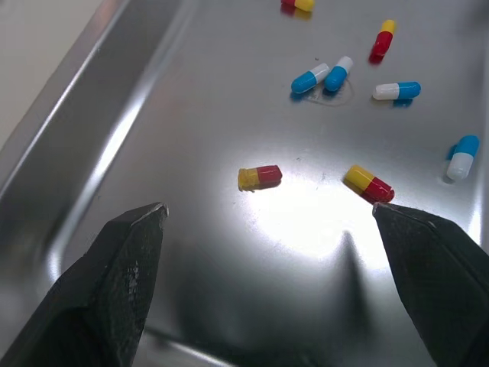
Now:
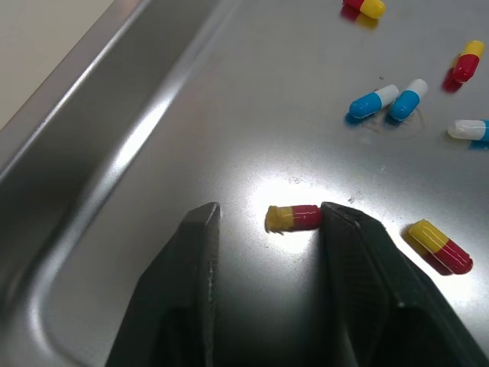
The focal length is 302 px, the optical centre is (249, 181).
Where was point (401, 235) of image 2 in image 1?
[342, 180]
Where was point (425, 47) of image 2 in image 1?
[352, 30]
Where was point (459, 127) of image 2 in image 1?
[379, 90]
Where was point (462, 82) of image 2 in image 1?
[382, 55]
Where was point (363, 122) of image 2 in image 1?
[304, 96]
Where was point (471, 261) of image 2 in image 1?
[393, 191]
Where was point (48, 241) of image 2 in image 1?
[59, 218]
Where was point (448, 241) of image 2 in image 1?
[374, 178]
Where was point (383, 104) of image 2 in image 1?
[318, 79]
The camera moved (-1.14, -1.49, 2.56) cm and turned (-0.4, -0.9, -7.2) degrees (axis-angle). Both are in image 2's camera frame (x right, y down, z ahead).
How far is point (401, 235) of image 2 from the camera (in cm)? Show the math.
Same point in image 1: (342, 180)
Lens distortion: small
Corrected for the turn = (342, 180) rotated by (0.4, 0.9, 7.2) degrees = (347, 190)
Disparity in x = 347 - 401 = -54 px
Pixels from centre = 347 - 249 = 98 px
Depth = (focal length × move right - pixels from centre × move ahead) / disparity = (302 × (-1.14) - 98 × 2.56) / (-54) = (-344.28 - 250.88) / (-54) = -595.16 / (-54) = 11.0 cm
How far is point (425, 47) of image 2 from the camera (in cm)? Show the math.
Same point in image 1: (352, 30)
Lens distortion: small
Corrected for the turn = (352, 30) rotated by (0.4, 0.9, 7.2) degrees = (376, 41)
Disparity in x = 376 - 425 = -49 px
Pixels from centre = 376 - 249 = 127 px
Depth = (focal length × move right - pixels from centre × move ahead) / disparity = (302 × (-1.14) - 127 × 2.56) / (-49) = (-344.28 - 325.12) / (-49) = -669.4 / (-49) = 13.7 cm
